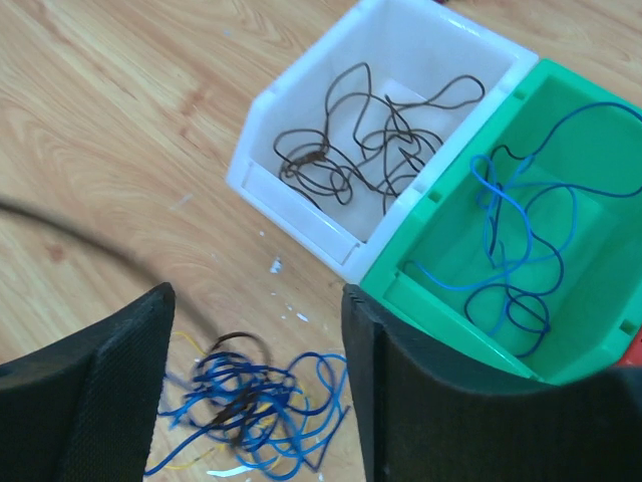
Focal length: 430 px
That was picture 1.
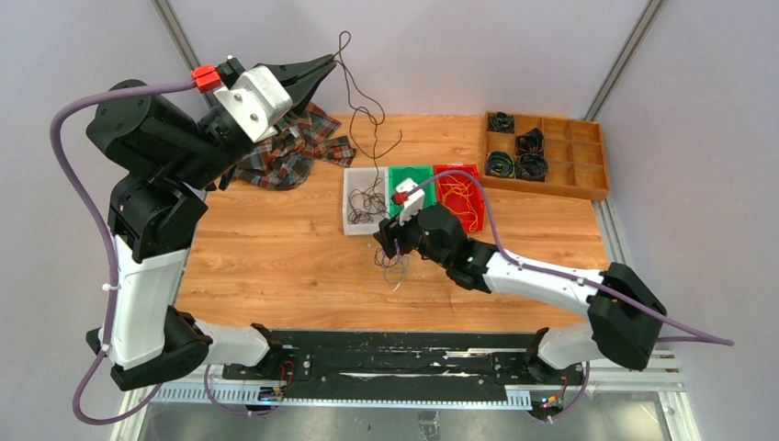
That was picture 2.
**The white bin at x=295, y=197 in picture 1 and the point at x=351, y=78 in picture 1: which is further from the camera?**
The point at x=351, y=78 in picture 1.

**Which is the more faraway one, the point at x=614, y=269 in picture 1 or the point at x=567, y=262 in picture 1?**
The point at x=567, y=262 in picture 1.

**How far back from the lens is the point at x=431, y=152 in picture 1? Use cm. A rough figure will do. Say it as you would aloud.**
Thirty-five centimetres.

